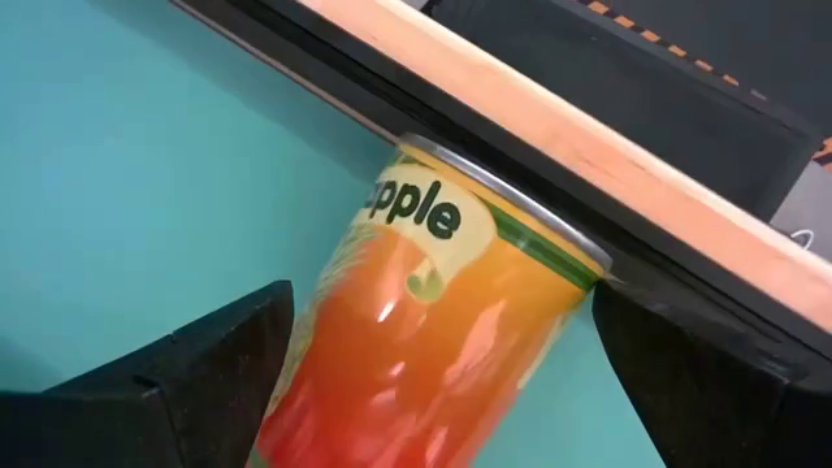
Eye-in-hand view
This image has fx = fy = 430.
> Estimate the camera's range to the can @ <458, 277>. Answer in a sentence.
The distance from the camera to the can @ <458, 277> is 93 millimeters.
